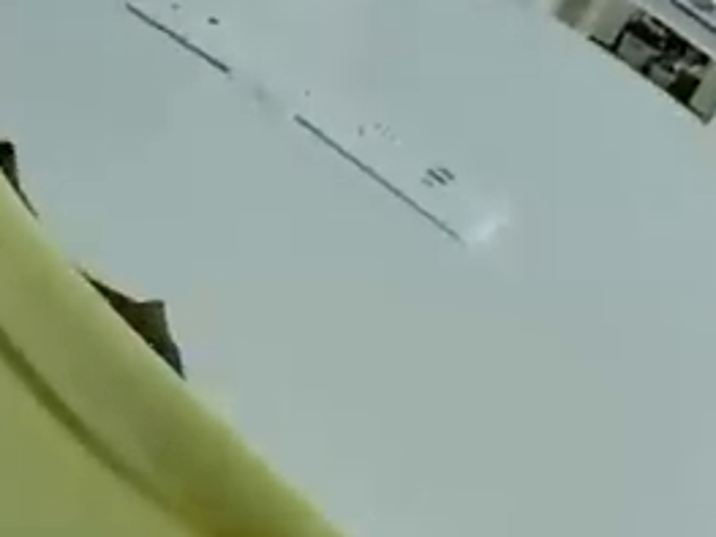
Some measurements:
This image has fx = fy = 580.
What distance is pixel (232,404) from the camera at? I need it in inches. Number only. 6.9
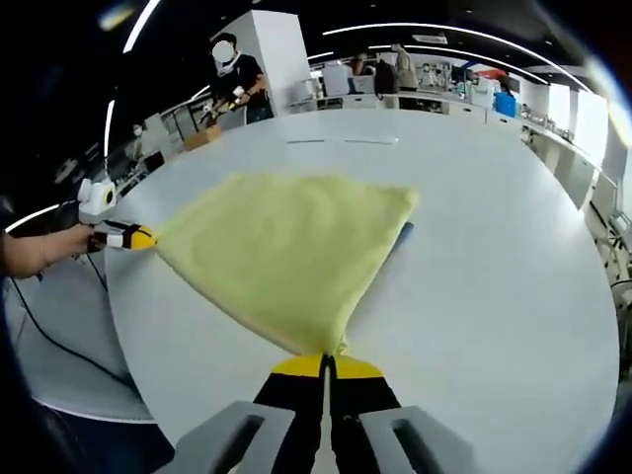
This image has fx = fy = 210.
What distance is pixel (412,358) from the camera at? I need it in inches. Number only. 4.2
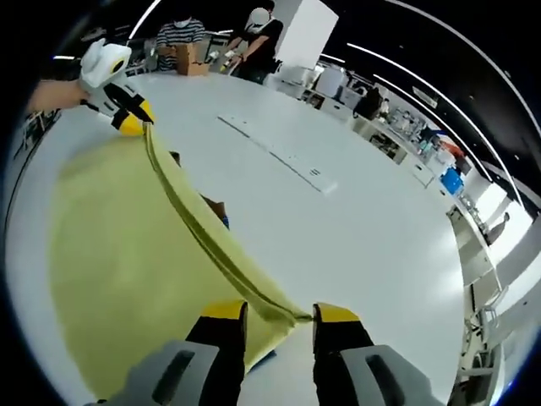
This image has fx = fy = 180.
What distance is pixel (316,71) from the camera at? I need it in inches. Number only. 68.5
